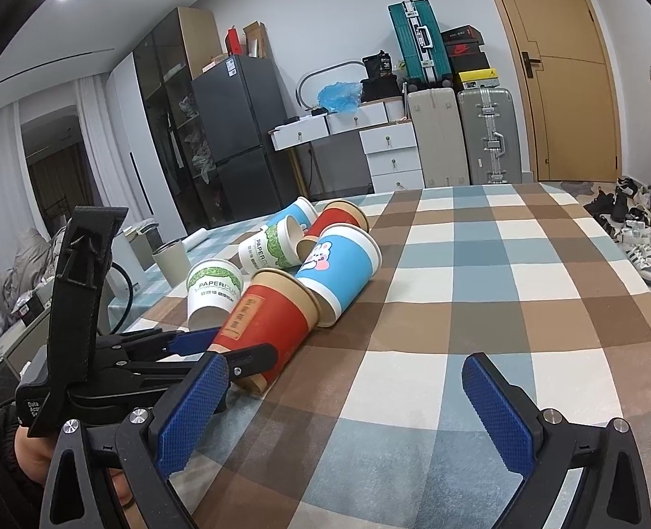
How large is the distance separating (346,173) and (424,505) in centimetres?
228.1

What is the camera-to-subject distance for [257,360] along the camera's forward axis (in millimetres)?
181

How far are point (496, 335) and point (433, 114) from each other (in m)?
1.73

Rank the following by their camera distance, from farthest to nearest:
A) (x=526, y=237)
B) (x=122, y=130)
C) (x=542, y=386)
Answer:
(x=122, y=130)
(x=526, y=237)
(x=542, y=386)

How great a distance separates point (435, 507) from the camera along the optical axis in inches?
3.88

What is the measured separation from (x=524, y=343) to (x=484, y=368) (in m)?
0.13

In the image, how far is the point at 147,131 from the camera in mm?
2347

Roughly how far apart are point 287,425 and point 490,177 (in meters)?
1.87

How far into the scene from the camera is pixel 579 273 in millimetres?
207

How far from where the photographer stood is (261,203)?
224.7cm

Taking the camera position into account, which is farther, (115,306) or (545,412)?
(115,306)

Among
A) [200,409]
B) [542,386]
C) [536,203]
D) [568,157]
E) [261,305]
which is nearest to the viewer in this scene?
[200,409]

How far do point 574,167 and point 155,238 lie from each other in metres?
3.21

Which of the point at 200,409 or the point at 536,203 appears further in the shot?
the point at 536,203

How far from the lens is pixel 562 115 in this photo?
1466 mm

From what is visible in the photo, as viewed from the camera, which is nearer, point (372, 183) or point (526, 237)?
point (526, 237)

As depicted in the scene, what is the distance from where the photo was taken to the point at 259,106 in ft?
6.24

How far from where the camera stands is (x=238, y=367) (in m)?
0.17

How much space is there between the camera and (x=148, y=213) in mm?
2859

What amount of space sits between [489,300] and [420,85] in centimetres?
179.7

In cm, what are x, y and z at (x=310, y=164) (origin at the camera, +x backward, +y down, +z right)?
(-228.4, -84.0, -13.3)

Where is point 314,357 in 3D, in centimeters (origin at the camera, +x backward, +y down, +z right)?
(-23.4, 7.9, -1.0)

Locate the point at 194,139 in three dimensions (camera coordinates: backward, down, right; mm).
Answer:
(-2327, -1196, -1270)
